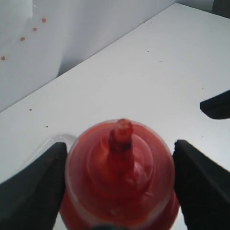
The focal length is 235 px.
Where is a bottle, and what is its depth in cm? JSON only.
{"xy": [118, 178], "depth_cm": 9.3}
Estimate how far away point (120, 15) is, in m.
0.545
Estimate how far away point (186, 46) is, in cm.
55.4
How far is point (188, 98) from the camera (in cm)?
43.3
